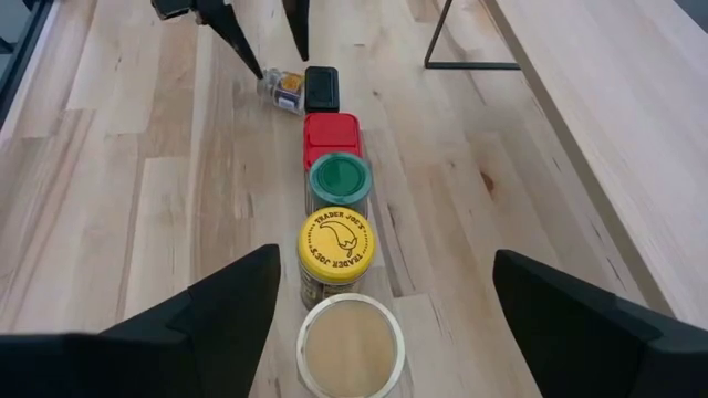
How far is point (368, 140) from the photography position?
40.9 cm

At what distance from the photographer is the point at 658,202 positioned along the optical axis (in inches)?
8.55

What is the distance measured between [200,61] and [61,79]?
0.153 meters

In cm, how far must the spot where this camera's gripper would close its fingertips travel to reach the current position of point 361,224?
12.1

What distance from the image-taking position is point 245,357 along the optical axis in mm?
81

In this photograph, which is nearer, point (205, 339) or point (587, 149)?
point (205, 339)

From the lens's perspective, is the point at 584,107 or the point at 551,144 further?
the point at 551,144

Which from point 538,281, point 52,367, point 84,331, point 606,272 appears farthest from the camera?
point 606,272

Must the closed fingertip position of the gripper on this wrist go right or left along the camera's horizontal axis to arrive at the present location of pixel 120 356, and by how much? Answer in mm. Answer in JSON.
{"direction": "left", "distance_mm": 39}

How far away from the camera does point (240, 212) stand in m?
0.345

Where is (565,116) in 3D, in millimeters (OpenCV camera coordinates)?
(147, -60, 248)

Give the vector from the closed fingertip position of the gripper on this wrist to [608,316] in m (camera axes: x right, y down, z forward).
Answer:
(0.036, 0.003, -0.044)

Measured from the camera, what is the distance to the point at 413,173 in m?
0.392

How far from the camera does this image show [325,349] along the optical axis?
0.189 meters

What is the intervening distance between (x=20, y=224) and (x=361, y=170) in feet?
1.022

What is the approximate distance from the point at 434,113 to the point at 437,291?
225 millimetres

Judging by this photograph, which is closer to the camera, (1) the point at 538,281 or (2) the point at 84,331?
(1) the point at 538,281

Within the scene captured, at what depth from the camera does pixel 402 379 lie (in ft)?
0.939

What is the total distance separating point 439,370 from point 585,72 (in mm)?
265

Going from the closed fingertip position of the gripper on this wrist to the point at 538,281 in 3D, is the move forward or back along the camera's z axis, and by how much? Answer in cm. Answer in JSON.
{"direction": "back", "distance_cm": 2.5}

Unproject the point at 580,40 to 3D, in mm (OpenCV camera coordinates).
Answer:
(189, -137, 298)

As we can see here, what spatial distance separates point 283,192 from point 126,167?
0.160 m

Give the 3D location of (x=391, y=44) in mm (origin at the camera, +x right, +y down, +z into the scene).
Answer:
(50, -223, 503)

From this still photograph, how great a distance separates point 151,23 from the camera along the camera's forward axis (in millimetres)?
471

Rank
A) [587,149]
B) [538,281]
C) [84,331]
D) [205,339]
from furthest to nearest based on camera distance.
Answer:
[84,331] → [587,149] → [538,281] → [205,339]

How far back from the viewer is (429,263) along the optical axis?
339 millimetres

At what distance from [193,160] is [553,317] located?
366 mm
